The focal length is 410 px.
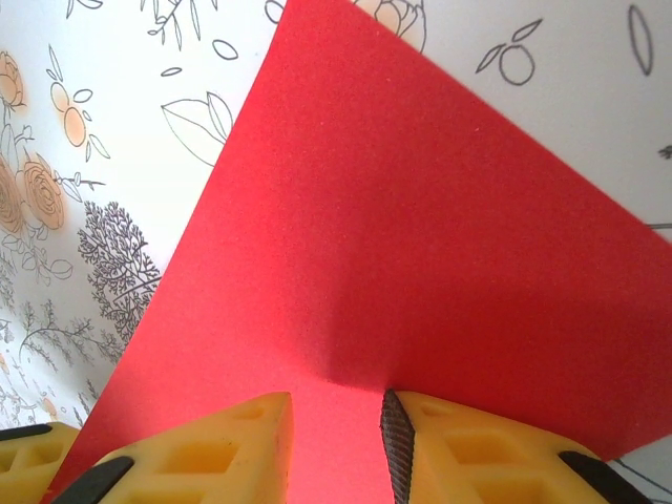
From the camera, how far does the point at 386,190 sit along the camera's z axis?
75mm

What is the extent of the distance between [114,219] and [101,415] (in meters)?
0.080

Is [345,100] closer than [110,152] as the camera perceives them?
Yes

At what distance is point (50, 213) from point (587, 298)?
17.6 cm

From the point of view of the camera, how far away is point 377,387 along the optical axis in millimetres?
91

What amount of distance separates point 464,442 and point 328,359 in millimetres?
36

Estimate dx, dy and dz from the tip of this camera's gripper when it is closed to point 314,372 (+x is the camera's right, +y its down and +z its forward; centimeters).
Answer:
(-0.7, -0.6, 0.6)

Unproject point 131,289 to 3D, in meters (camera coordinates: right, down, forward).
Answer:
(-0.071, 0.013, 0.139)

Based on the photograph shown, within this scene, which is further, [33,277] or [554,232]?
[33,277]

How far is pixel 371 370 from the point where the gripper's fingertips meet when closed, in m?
0.012

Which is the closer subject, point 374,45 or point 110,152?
point 374,45

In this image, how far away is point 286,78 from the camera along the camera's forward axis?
7.9 centimetres

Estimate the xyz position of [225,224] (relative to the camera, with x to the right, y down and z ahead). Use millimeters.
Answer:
(-28, -7, 99)

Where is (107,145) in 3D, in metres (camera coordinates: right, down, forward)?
(-0.069, -0.031, 0.120)

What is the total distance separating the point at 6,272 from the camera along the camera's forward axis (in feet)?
0.659

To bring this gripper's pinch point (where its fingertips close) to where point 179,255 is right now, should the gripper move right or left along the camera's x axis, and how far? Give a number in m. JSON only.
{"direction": "left", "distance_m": 0.045}

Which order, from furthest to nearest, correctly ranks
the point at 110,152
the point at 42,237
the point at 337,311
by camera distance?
1. the point at 42,237
2. the point at 110,152
3. the point at 337,311

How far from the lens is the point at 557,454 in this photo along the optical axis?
62mm

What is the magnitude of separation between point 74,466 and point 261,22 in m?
0.155

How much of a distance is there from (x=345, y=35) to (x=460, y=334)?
0.188ft

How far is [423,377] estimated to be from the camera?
0.273ft

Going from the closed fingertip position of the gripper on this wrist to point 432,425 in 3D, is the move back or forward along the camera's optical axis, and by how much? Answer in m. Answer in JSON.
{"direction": "back", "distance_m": 0.022}

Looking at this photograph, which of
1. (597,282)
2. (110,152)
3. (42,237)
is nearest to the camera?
(597,282)

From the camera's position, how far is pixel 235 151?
0.091 metres

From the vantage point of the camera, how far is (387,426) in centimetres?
8.9

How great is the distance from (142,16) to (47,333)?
0.550ft

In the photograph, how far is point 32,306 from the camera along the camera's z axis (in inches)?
7.72
